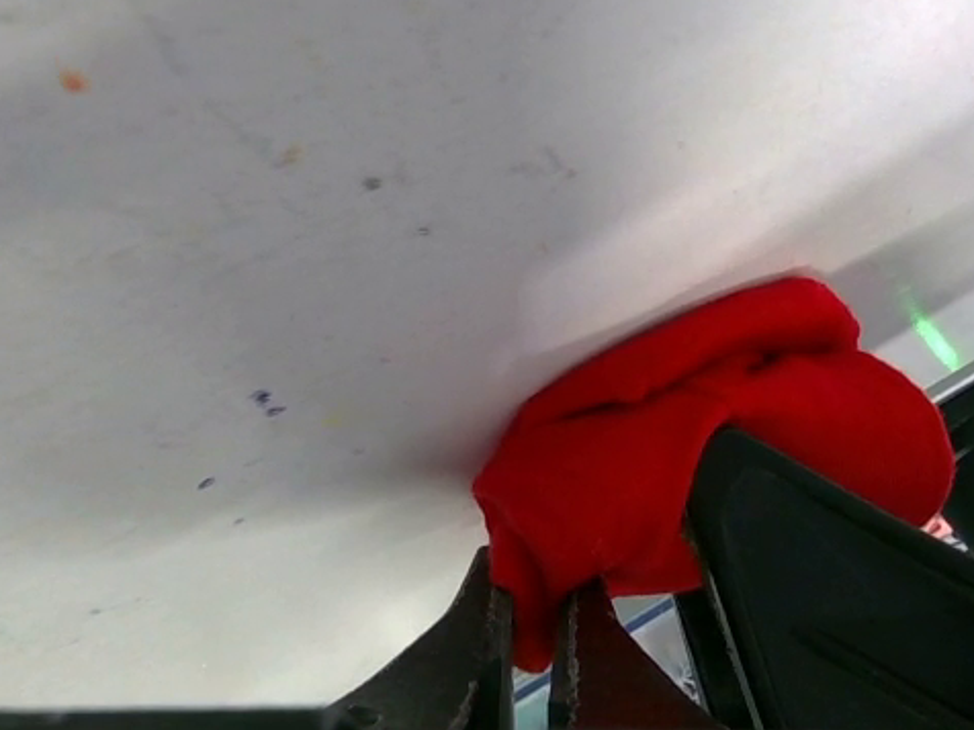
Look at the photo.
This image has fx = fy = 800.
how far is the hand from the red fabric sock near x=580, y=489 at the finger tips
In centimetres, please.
It's 2.9 cm.
